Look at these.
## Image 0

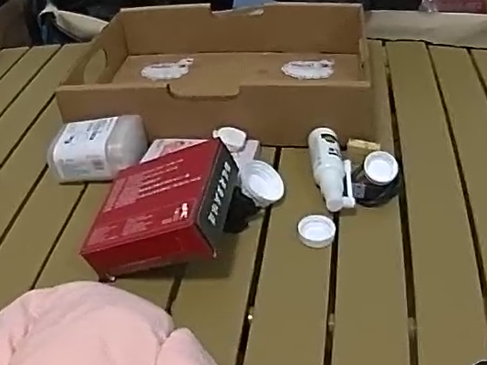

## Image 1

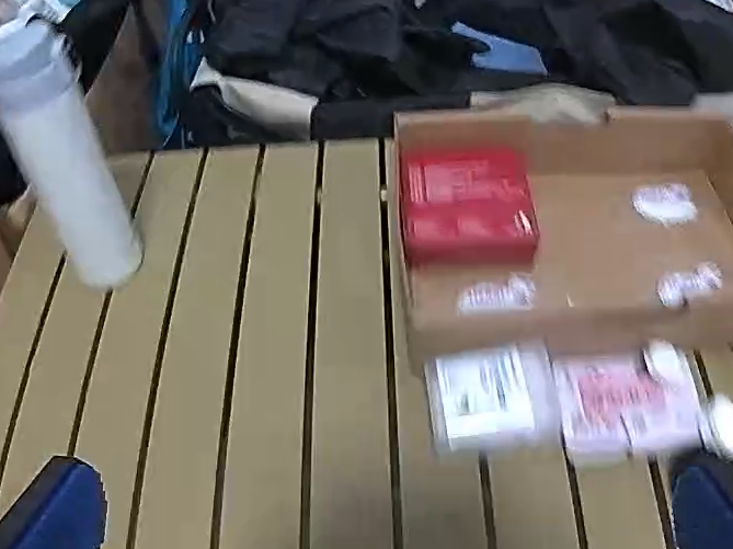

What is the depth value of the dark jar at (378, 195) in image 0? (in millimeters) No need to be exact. Around 465 mm.
